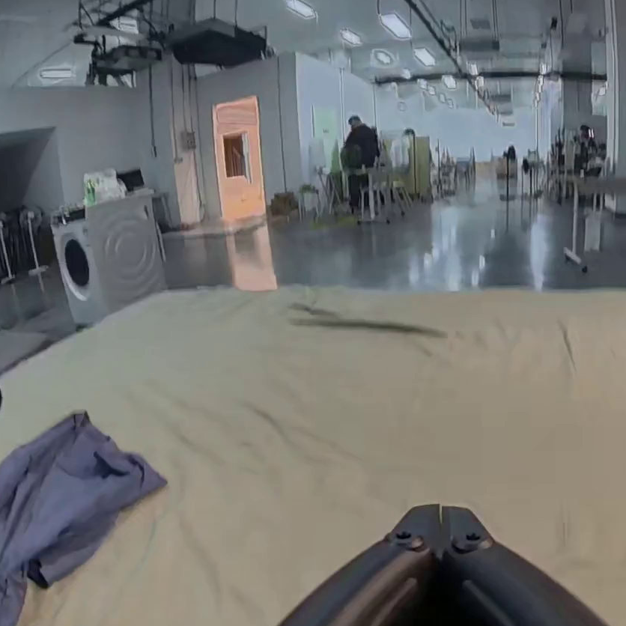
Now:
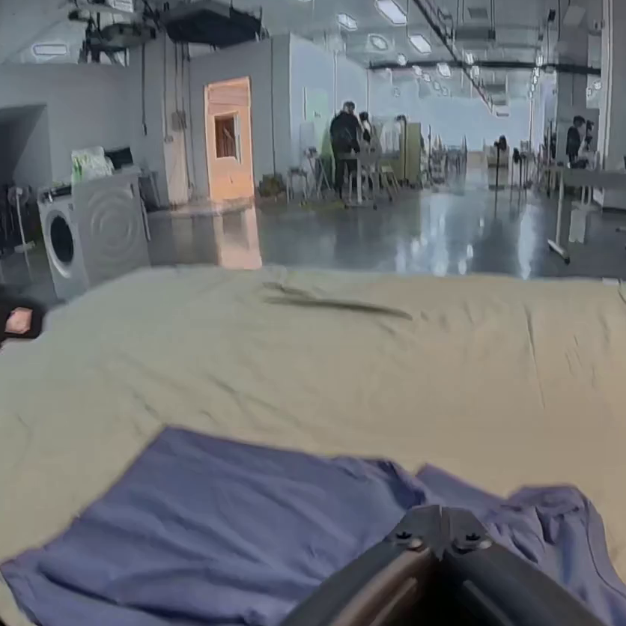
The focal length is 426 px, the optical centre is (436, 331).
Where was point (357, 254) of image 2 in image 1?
[371, 270]
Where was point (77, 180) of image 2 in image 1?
[90, 203]
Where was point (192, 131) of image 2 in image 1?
[201, 151]
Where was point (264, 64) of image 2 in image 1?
[271, 82]
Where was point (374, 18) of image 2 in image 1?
[377, 33]
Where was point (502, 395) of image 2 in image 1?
[549, 413]
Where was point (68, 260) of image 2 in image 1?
[84, 283]
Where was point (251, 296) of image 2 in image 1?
[278, 319]
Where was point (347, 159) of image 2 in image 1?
[358, 174]
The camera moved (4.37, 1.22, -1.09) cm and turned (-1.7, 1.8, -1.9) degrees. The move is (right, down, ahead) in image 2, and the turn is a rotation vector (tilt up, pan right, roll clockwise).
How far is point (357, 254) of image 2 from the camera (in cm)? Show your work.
In image 1: (371, 270)
Lens distortion: small
Corrected for the turn = (371, 270) rotated by (1.7, -1.8, 1.9) degrees = (359, 254)
Shift in x = 359 − 357 = 2 px, too small to triangulate
Depth ≈ 345.8 cm
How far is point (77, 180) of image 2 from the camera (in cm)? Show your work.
In image 1: (90, 203)
Lens distortion: too large to triangulate
Depth ≈ 185.4 cm
